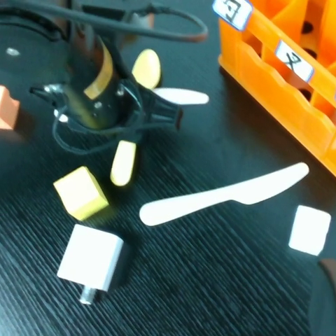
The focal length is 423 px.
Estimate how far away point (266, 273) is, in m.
0.39
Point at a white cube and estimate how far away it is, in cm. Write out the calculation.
Location: (309, 228)
Edges: (303, 252), (315, 208)
Size in pixels = √((315 - 303)² + (252 - 208)²) = 46 px
True size ≈ 4.2 cm
Distance = focal length · true size / size in pixels = 423 · 4.2 / 46 = 38.6 cm
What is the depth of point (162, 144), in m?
0.46
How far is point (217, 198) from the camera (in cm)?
42.6
